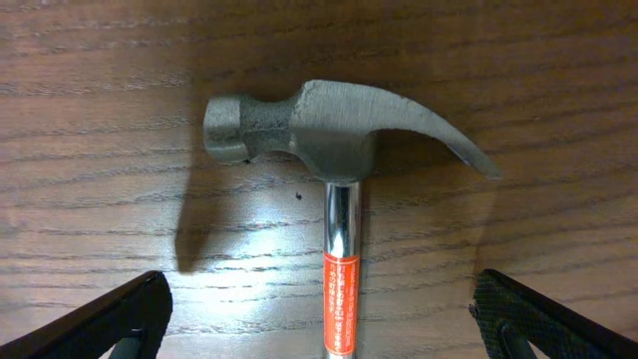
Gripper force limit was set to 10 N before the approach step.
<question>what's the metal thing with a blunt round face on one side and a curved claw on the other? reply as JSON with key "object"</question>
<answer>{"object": "hammer"}</answer>
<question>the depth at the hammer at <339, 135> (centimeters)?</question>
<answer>7.3 cm</answer>
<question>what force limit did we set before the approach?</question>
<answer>10 N</answer>
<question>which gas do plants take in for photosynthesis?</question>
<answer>Carbon dioxide</answer>
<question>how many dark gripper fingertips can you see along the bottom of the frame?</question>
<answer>There are two gripper fingertips in view.</answer>
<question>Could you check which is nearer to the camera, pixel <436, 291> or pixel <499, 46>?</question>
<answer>pixel <499, 46></answer>
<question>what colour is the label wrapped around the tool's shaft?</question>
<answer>The label is orange-red.</answer>
